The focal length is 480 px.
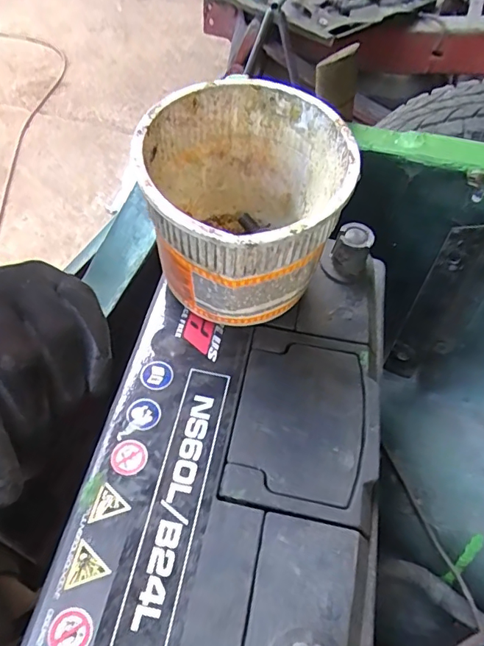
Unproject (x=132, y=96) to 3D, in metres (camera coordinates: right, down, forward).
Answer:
(-0.555, -1.148, 2.445)

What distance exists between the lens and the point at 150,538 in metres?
0.182

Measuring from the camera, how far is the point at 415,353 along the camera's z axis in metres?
0.350

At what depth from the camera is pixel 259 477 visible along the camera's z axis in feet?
0.654

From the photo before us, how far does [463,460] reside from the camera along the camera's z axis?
1.115 ft

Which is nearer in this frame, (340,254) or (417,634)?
(340,254)

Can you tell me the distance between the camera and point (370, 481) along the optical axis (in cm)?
19.9

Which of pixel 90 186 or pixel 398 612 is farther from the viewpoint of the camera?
pixel 90 186

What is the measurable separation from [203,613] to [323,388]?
10.4 centimetres

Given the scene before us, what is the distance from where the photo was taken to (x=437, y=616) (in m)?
0.345

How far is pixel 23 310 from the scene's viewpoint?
0.703ft

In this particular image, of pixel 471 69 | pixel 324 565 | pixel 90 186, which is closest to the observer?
pixel 324 565

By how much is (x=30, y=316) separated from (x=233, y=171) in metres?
0.122

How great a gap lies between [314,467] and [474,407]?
0.201 meters

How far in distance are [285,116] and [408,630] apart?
0.355 metres

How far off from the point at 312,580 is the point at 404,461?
0.204 m

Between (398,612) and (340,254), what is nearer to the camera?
(340,254)

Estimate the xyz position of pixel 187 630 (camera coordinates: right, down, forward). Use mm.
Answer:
(-19, 106, 166)

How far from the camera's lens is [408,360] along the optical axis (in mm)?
359

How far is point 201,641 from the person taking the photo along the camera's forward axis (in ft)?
0.541

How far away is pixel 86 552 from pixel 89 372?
0.255 feet

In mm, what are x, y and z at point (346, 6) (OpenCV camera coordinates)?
(295, -890, 1356)

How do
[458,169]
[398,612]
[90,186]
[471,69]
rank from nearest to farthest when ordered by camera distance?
[458,169] < [398,612] < [471,69] < [90,186]
